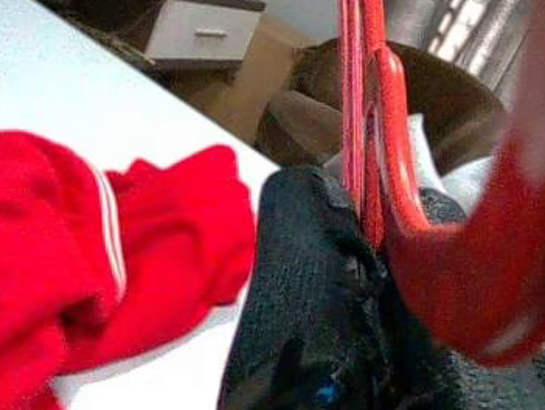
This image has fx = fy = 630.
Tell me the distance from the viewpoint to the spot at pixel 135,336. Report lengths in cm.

About 38.9 cm.

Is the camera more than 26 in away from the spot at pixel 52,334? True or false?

False.

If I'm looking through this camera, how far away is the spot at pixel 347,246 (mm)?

About 72 mm.

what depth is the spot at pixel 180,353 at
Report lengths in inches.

About 16.5 in.

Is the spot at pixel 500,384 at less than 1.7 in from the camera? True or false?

False.

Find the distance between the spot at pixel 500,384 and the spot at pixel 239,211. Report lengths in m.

About 0.437 m.

